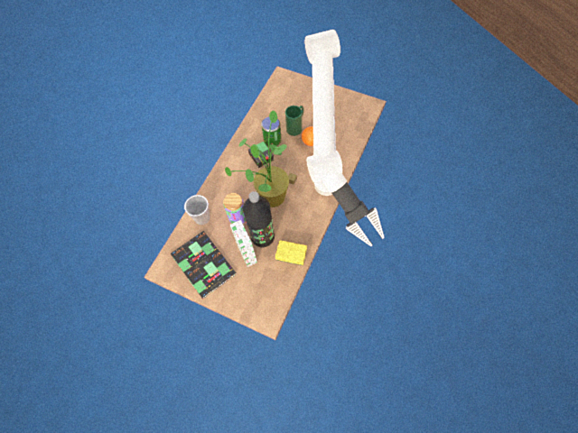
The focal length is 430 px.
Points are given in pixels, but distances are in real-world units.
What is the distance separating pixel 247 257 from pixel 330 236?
120.9 cm

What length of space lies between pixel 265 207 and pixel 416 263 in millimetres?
1449

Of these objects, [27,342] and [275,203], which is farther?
[27,342]

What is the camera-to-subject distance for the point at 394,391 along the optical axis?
2.225m

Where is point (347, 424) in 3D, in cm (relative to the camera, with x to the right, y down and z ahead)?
(29.1, 103.9, 216.5)

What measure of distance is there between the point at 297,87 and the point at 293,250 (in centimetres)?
78.3

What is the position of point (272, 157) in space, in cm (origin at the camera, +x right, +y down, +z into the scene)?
(-6.6, -23.5, 172.4)

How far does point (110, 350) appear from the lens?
93.15 inches

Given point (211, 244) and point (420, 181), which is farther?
point (420, 181)

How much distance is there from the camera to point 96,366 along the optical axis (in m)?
2.331

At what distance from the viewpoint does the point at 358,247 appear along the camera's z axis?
2.581 metres

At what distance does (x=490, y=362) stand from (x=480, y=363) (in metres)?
0.052

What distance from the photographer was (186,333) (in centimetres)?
239.3

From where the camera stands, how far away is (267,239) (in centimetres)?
153.1

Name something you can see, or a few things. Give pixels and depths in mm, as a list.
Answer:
- bottle [259, 220]: 1381 mm
- can [274, 132]: 1688 mm
- box [244, 243]: 1385 mm
- mug [293, 124]: 1727 mm

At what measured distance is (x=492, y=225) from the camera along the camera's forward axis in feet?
8.571

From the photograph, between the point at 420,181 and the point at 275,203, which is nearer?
the point at 275,203

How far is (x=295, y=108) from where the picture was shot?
1.739 metres
